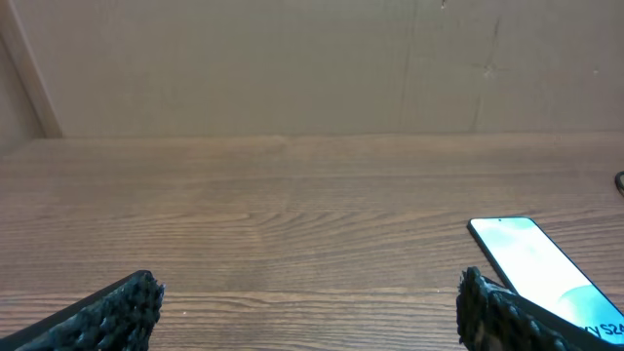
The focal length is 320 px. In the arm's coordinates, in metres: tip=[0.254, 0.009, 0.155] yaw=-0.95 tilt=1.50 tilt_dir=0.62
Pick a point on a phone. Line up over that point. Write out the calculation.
Phone: pixel (540, 274)
Spot straight below the gripper: below the image
Offset right in the image ≈ 0.220 m
Offset up in the image ≈ 0.148 m
Image right, in the arm's axes = (cos(yaw), sin(yaw)) = (cos(-0.95), sin(-0.95)) = (0.582, -0.813)
Image up, in the arm's axes = (-sin(yaw), cos(yaw)) = (0.813, 0.582)
Move = offset right × image right + offset up × image up = 0.220 × (0.582, -0.813) + 0.148 × (0.813, 0.582) = (0.248, -0.093) m
New position = tip + move = (0.254, 0.009) + (0.248, -0.093) = (0.502, -0.084) m
Distance to move = √(0.248² + (-0.093)²) = 0.265 m
Lined up already (within 0.02 m)? 0.265 ≥ 0.02, so no
